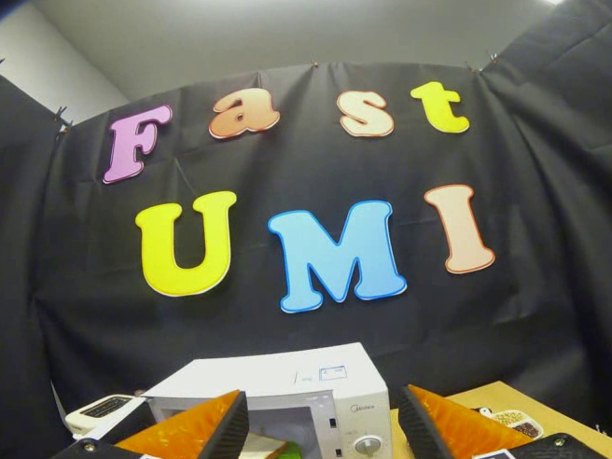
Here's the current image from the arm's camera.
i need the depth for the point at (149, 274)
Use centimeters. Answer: 78.6 cm
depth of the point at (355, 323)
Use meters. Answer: 0.757 m
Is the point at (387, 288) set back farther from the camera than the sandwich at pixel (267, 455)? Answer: yes
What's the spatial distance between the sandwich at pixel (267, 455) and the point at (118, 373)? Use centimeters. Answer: 63.3 cm
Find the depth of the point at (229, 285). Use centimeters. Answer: 78.7 cm
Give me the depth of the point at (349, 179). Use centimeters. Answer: 87.0 cm
